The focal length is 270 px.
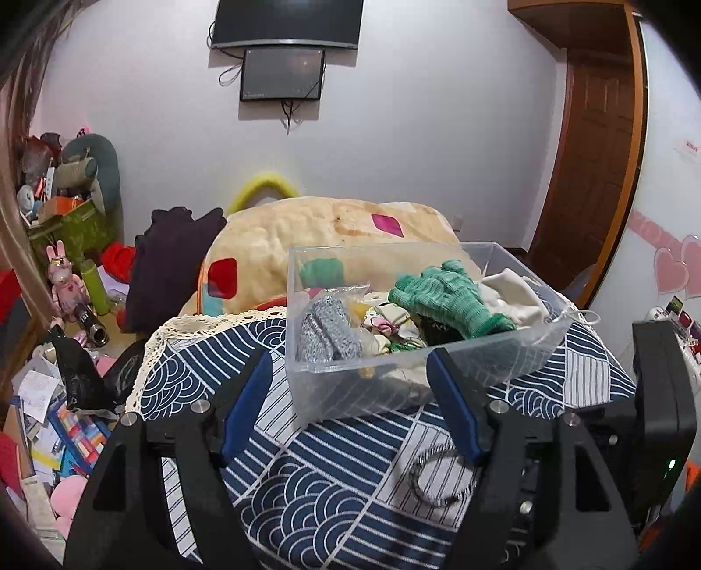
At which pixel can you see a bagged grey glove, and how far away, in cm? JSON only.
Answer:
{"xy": [326, 330], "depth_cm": 17.8}

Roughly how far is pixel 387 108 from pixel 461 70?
58.5cm

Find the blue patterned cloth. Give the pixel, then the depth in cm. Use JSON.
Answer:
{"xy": [306, 482], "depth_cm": 14.5}

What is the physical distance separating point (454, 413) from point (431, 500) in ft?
0.39

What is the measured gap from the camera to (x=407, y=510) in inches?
5.06

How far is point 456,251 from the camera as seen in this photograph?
30.5 cm

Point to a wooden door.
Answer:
(591, 166)

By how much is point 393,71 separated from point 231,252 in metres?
1.30

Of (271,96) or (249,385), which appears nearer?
(249,385)

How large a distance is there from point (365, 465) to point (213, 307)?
445mm

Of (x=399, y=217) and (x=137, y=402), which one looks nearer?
(x=137, y=402)

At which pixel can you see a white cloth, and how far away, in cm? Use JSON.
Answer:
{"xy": [517, 298], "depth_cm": 21.4}

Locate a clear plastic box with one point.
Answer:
(394, 394)

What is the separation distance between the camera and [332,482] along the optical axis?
14.6 centimetres

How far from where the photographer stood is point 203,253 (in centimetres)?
56.8

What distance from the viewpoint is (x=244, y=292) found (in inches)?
20.41

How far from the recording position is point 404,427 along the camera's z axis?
182 mm

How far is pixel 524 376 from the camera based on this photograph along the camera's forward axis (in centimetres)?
21.4

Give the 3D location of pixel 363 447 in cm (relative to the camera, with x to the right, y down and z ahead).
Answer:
(0.9, 11.8, 16.8)

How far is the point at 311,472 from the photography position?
0.494ft

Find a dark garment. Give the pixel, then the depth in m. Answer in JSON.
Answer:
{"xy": [171, 259], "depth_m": 0.522}

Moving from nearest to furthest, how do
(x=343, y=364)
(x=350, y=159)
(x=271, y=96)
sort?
(x=343, y=364) → (x=271, y=96) → (x=350, y=159)

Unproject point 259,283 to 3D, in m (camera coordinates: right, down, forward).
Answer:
(-0.187, 0.000, 0.530)
